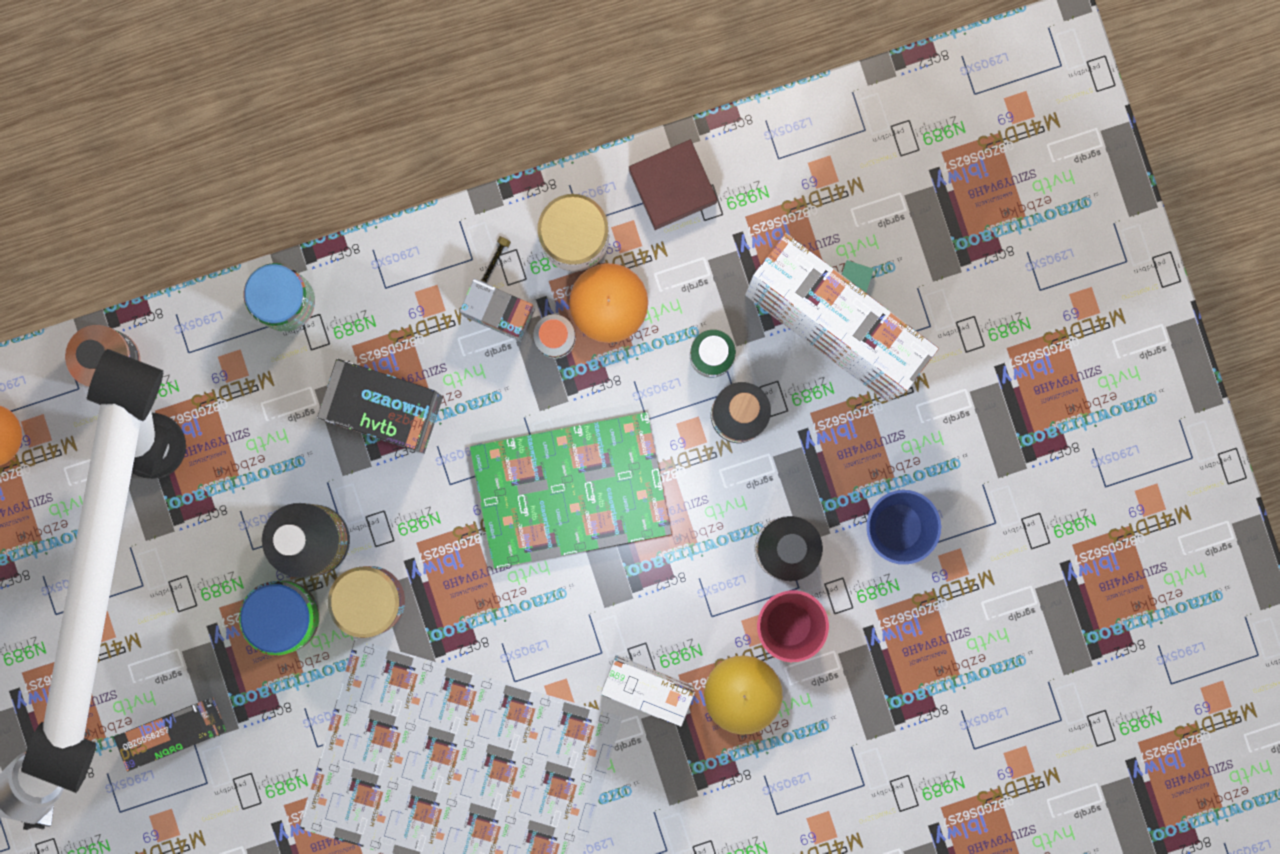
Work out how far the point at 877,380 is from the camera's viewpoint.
Around 12.8 ft.
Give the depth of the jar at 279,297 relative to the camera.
Around 13.0 ft.
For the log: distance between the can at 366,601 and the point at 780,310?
Around 1.7 ft.
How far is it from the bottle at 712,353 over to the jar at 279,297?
Around 1.5 ft.
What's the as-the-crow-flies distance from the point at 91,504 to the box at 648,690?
Around 2.0 ft.
